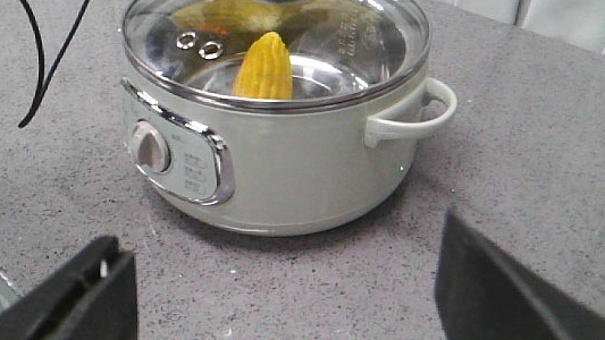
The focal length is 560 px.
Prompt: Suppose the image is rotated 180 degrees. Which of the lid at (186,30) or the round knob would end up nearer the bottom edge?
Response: the lid

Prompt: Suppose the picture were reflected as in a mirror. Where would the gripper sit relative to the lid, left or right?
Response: left

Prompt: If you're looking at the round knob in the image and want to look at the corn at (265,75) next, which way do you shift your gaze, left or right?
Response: right

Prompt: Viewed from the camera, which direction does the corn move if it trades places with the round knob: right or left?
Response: left

